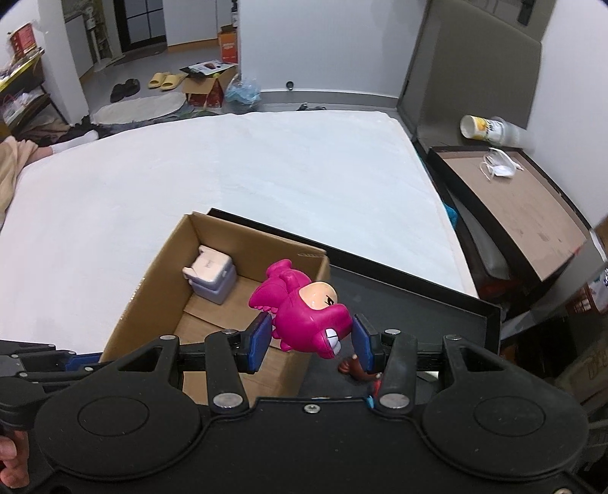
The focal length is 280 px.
Prompt: Tell me how far into the scene the small lavender container seen at (211, 274) sits, measured from the camera. In millimeters, please. No need to be exact. Answer in JSON.
Response: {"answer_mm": 281}

Prompt: Which has the larger distance to the camera, the surface at (176, 160) or the surface at (199, 246)? Answer in JSON.
Response: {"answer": "surface at (176, 160)"}

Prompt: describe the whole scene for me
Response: A black gripper is holding a bright pink toy figure over a white-covered surface with an open cardboard box and a dark tray on it. A small white and lavender item sits inside the box. Behind are a grey floor with slippers and boxes, plus a shallow black-edged box with a face mask in it on the right.

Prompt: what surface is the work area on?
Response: A white-covered tabletop

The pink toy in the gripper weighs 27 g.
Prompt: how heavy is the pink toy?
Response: The pink toy weighs 27 g.

Prompt: Looking at this photo, would you say the black tray seen at (410, 304) is nearer to the camera than the surface at (235, 39)? Answer in JSON.
Response: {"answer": true}

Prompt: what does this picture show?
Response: A two-jawed black gripper with blue pads holds a pink cartoonish toy near an open cardboard box in an indoor room.

